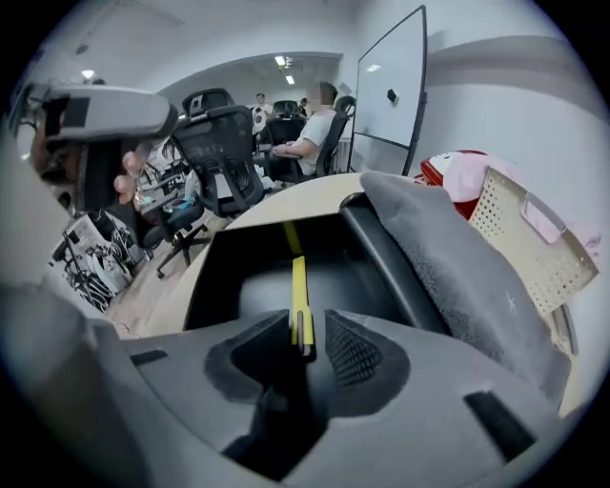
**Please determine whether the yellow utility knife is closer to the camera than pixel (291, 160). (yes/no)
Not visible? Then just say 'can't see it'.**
Yes

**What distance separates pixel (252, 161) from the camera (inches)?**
32.0 inches

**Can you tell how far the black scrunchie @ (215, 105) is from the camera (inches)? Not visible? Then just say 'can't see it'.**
can't see it

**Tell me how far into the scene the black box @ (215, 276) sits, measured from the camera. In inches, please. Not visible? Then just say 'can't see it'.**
4.5 inches

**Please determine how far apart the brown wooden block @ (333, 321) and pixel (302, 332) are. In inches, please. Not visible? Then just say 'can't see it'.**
can't see it

